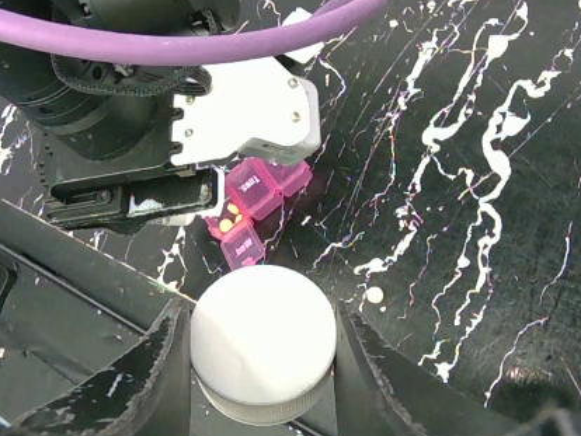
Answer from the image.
- The point at x=243, y=274 is how far from the camera? No need to be exact.
- 146mm
- Estimate how far from the lens the point at x=288, y=310 is. No need to be exact.
- 139mm
- Need the closer of the point at x=541, y=136 and the point at x=389, y=65 to the camera.
- the point at x=541, y=136
- how far is it the point at x=389, y=65 to the point at x=541, y=136
No need to be exact.
- 121mm
- Which of the point at x=340, y=89 and the point at x=45, y=184 is the camera farther from?
- the point at x=340, y=89
- In this picture, how far from the camera is the point at x=553, y=236? No need to be exact.
- 339mm
- dist the point at x=288, y=310 to the point at x=45, y=184? No need to be exact.
- 208mm
